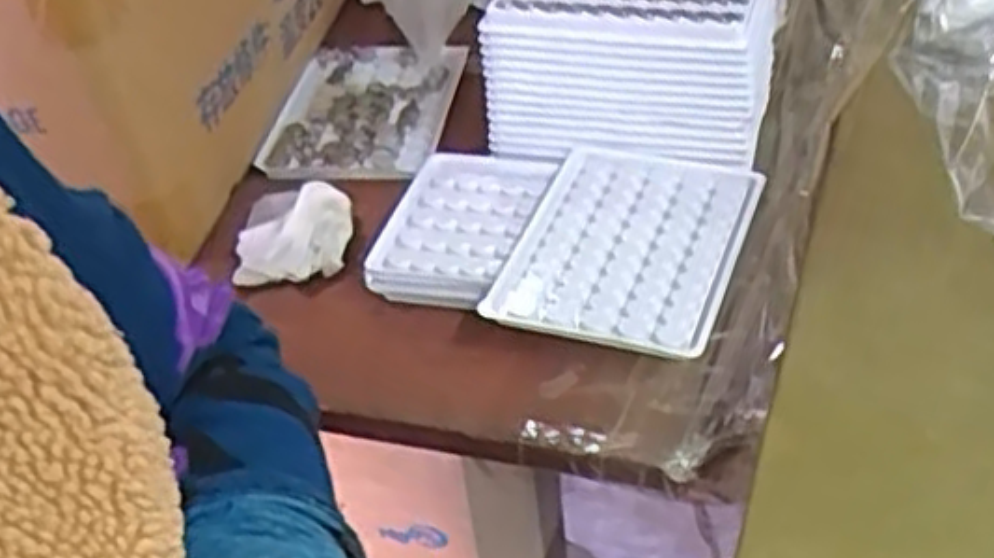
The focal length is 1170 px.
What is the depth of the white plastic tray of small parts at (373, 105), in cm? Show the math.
Edges: (255, 167), (467, 47)
True span ≈ 13.3 cm
Span in the image = √((467 - 255)² + (167 - 47)²) = 244 px
Distance = focal length × true span / span in the image = 1170 × 13.3 / 244 = 63.8 cm
